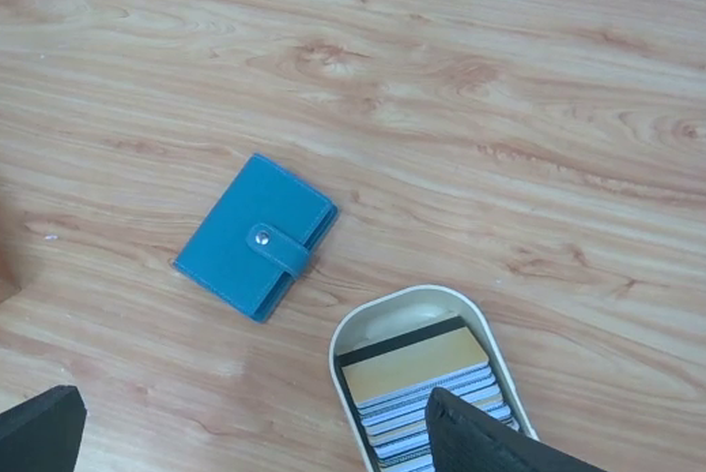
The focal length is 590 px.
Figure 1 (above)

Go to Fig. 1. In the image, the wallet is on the left.
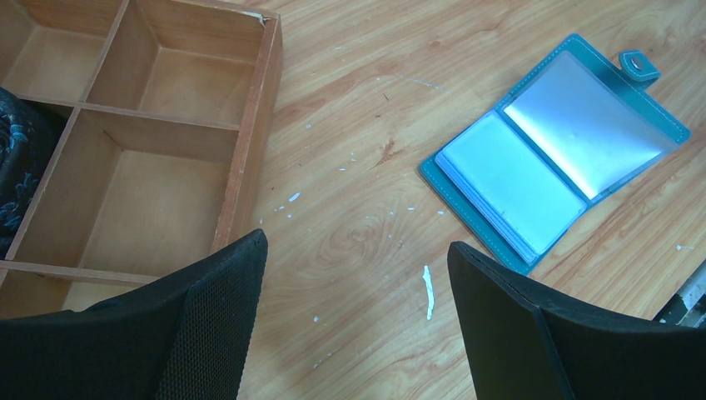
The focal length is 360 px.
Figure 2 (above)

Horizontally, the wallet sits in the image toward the right.
